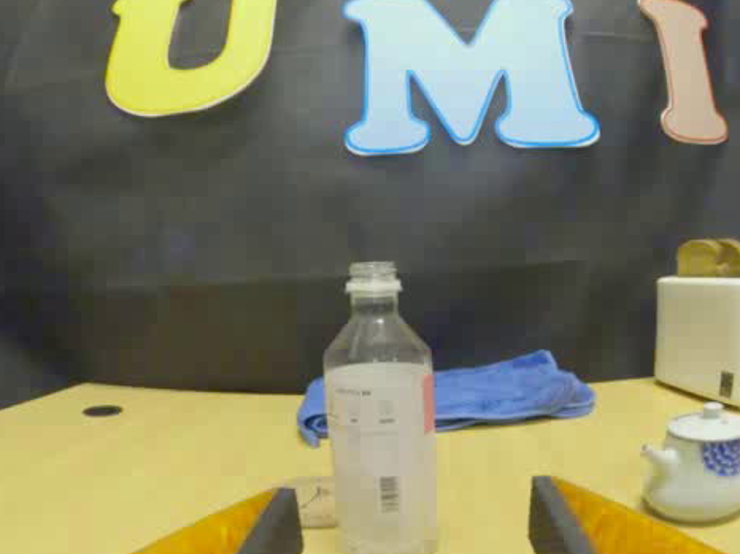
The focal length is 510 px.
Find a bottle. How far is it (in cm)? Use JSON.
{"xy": [380, 361], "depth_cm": 27.4}
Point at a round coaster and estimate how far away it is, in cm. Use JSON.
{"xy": [310, 488], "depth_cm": 40.6}
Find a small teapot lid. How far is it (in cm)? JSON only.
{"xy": [705, 424], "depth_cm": 29.6}
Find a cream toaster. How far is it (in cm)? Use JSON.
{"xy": [734, 334], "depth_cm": 50.8}
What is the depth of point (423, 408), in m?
0.285
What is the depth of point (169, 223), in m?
0.733
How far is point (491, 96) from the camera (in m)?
0.744
